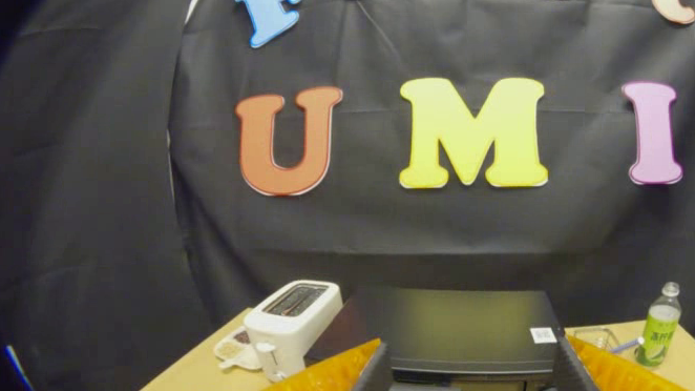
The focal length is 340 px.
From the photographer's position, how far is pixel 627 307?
22.67 inches

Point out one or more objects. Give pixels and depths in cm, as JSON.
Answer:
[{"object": "toaster oven", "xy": [467, 374], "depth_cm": 28.1}, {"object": "green bottle", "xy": [661, 327], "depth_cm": 30.5}, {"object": "white toaster", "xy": [292, 322], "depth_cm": 49.0}]

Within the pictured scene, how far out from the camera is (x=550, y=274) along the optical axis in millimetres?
643

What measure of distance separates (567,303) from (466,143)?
504 mm

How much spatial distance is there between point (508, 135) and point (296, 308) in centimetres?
61.2

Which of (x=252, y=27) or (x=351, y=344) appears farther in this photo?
(x=252, y=27)

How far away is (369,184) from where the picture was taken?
0.79m

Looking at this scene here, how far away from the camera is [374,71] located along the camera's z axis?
2.617 feet

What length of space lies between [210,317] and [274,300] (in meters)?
0.47

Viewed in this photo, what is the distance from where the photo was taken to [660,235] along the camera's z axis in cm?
54.8

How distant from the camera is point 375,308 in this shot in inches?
18.13

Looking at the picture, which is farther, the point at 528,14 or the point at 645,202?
the point at 528,14

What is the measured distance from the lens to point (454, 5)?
738mm

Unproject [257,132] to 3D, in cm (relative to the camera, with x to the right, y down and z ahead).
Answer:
(-25.0, -18.4, 86.4)

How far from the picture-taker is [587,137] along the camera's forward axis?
63.1cm

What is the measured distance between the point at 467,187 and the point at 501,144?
0.14 metres

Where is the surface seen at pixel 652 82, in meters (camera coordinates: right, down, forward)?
(0.729, -0.364, 0.550)

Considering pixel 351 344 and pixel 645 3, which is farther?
pixel 645 3
